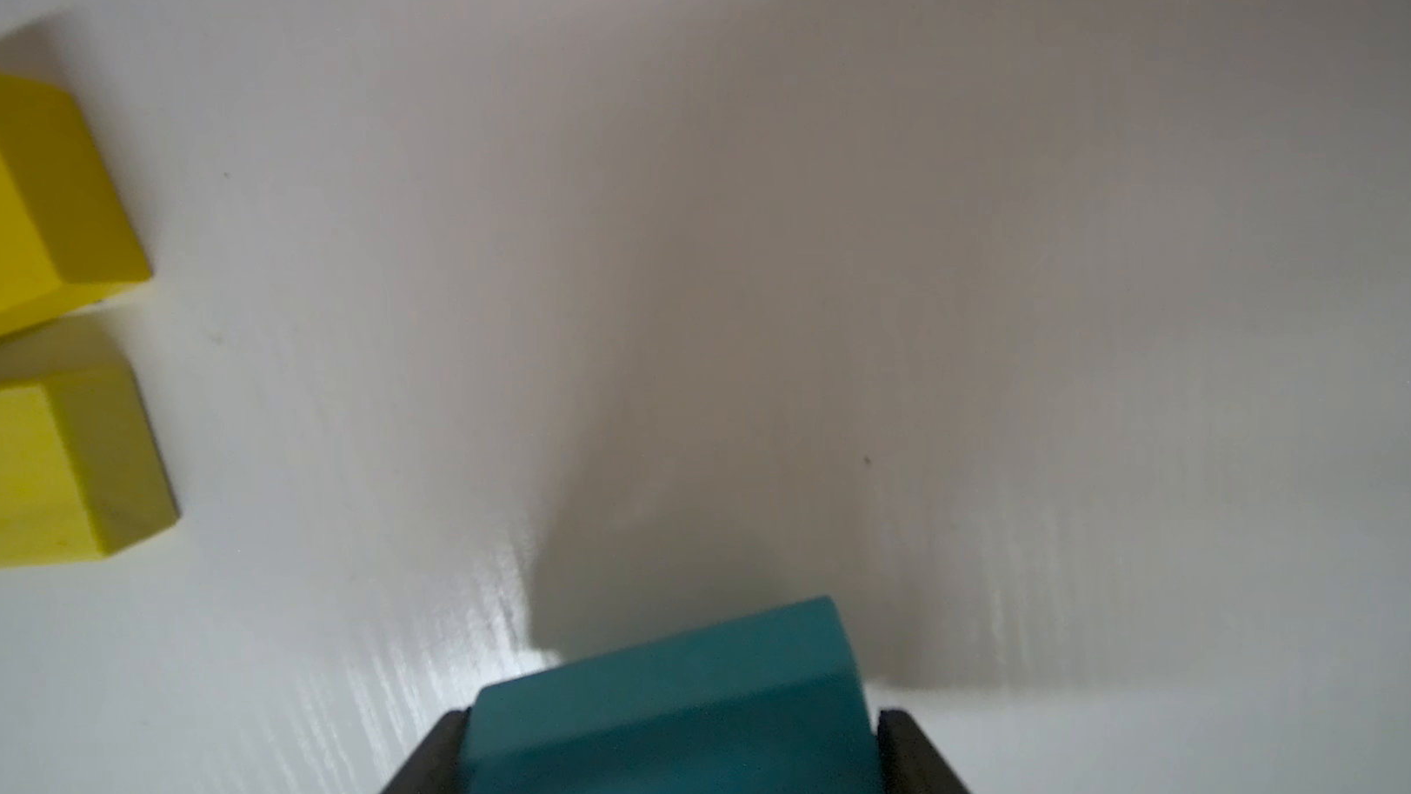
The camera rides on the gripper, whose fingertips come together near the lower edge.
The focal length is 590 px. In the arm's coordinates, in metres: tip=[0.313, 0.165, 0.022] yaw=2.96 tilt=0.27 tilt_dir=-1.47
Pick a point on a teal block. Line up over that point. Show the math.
Teal block: at (662, 685)
Where the gripper would land: (666, 757)
Offset right in the picture ≈ 0.000 m
Offset up in the picture ≈ 0.016 m
Picture right, in the arm's axes = (cos(yaw), sin(yaw)) = (cos(2.96), sin(2.96)) = (-0.984, 0.181)
Picture up, in the arm's axes = (-sin(yaw), cos(yaw)) = (-0.181, -0.984)
Move = offset right × picture right + offset up × picture up = 0.000 × (-0.984, 0.181) + 0.016 × (-0.181, -0.984) = (-0.003, -0.016) m
Target = tip + move = (0.313, 0.165) + (-0.003, -0.016) = (0.310, 0.149) m
Distance to move = √((-0.003)² + (-0.016)²) = 0.016 m
Lined up already (within 0.02 m)? 0.016 < 0.02, so yes
